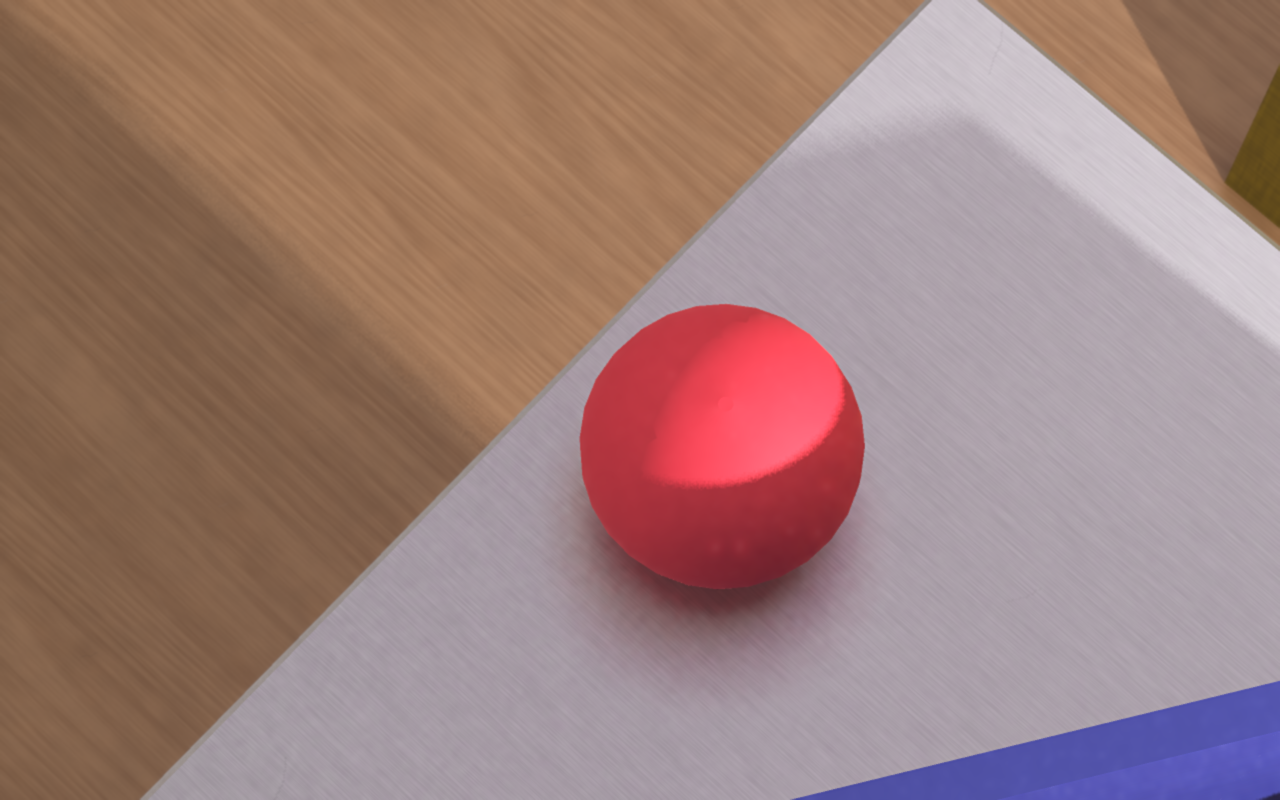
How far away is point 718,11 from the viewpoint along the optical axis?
1.793m

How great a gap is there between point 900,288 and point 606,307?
870mm

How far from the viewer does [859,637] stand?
2.788ft

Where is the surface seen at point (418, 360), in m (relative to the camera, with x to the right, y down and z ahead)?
(-0.113, -0.020, 1.734)

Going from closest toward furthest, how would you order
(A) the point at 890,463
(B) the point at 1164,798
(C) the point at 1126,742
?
(C) the point at 1126,742 → (B) the point at 1164,798 → (A) the point at 890,463

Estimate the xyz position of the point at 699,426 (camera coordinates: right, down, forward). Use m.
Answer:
(0.014, 0.006, 0.794)

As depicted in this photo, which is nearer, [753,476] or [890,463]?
[753,476]

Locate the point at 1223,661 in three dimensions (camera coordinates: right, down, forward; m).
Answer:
(0.146, 0.065, 0.848)

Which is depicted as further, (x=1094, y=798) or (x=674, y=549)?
(x=674, y=549)

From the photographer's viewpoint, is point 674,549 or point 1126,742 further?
point 674,549

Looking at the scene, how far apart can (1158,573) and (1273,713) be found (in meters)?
0.135

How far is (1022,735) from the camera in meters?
0.842

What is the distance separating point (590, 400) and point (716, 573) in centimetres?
5.2

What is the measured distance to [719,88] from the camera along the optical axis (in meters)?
1.780

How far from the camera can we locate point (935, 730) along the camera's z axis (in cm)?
84.3

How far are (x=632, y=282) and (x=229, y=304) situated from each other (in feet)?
0.681

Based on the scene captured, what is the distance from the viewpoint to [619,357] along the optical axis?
81.8 cm

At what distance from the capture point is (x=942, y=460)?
86.4cm

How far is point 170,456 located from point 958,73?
0.891 metres

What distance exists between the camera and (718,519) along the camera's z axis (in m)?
0.798

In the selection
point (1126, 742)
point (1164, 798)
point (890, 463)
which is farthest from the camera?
point (890, 463)

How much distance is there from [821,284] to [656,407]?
0.096 metres

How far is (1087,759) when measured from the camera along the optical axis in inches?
28.30
